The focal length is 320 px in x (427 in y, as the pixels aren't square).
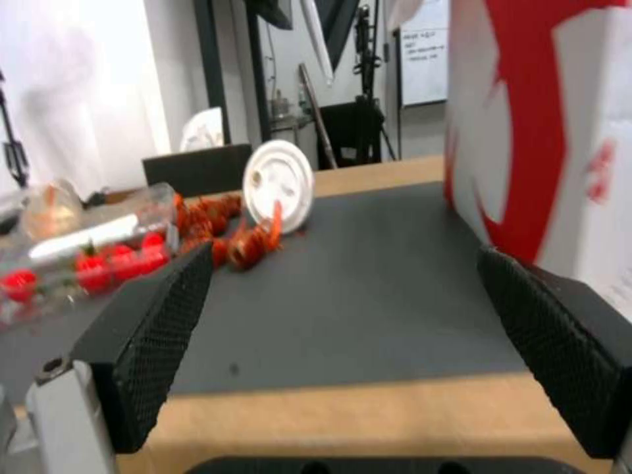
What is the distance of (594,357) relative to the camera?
0.236 ft

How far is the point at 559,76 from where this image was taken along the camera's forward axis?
0.155 m

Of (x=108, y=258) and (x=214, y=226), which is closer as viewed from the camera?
(x=108, y=258)

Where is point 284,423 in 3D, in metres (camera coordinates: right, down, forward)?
(-0.017, 0.073, 0.167)

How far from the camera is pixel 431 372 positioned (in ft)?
0.591

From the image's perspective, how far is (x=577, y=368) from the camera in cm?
7.7

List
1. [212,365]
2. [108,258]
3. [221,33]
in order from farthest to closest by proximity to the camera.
[221,33], [108,258], [212,365]

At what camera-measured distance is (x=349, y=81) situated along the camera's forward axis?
2651 millimetres

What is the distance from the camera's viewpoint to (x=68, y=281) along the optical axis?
339mm

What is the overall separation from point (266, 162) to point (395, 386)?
280mm

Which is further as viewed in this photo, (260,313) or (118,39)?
(118,39)

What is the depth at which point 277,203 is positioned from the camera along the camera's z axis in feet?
1.295

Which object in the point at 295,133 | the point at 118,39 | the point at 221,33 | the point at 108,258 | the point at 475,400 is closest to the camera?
the point at 475,400

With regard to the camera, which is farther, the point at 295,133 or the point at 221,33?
the point at 295,133

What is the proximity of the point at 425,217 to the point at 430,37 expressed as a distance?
7.428 ft

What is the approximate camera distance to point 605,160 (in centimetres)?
13.6

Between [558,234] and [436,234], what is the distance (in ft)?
0.595

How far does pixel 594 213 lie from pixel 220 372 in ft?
0.692

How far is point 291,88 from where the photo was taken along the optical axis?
2.662 m

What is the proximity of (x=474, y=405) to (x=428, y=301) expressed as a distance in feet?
0.281

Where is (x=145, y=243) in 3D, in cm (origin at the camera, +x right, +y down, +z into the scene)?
(-20.4, 0.4, 38.0)

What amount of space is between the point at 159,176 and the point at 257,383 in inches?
25.55

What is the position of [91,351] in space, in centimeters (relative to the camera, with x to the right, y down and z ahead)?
(-5.0, 1.9, 7.0)
